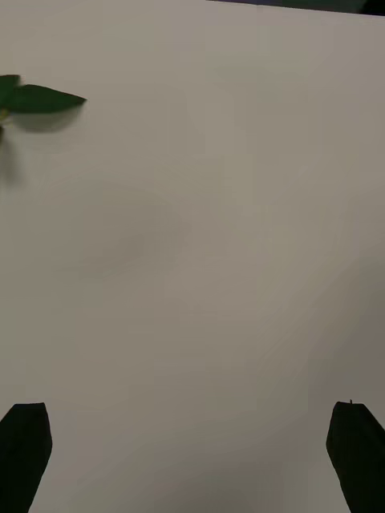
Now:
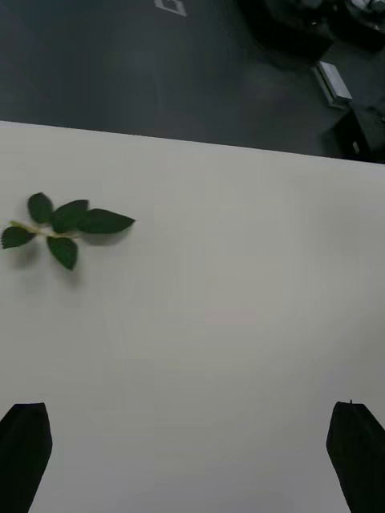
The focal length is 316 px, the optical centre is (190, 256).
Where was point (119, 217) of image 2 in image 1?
[62, 95]
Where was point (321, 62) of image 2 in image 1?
out of view
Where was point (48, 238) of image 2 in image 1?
out of view
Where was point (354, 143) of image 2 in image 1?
out of view
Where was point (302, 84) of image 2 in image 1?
out of view
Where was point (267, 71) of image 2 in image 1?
out of view
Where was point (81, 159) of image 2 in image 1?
[4, 20]
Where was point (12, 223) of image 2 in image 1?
out of view
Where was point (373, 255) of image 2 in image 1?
out of view
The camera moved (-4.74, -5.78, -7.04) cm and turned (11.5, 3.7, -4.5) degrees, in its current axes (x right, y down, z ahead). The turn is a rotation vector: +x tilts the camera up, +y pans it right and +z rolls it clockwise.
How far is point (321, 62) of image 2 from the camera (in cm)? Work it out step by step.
Same point in image 1: out of view, so can't triangulate
Estimated depth: about 256.0 cm
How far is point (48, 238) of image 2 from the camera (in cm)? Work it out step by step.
Same point in image 1: out of view, so can't triangulate
Estimated depth: about 33.8 cm
